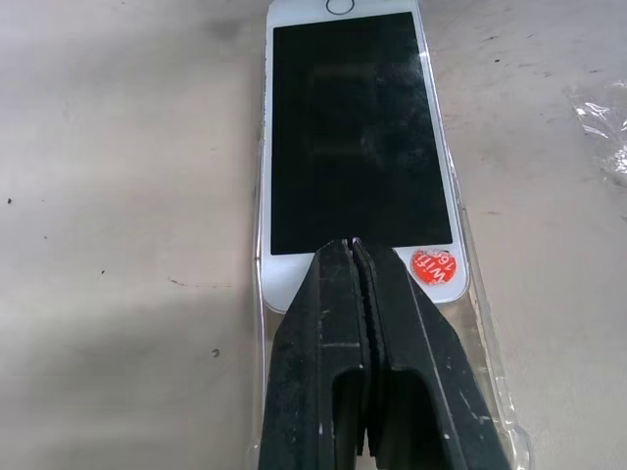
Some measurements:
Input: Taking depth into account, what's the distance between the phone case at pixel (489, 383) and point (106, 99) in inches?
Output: About 6.5 inches
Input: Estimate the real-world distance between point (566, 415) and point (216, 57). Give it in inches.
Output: About 6.6 inches
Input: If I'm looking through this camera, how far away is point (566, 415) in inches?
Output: About 3.5 inches
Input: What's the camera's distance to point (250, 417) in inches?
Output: About 3.7 inches
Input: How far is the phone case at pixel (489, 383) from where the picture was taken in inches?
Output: About 3.7 inches
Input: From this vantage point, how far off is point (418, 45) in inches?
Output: About 5.5 inches
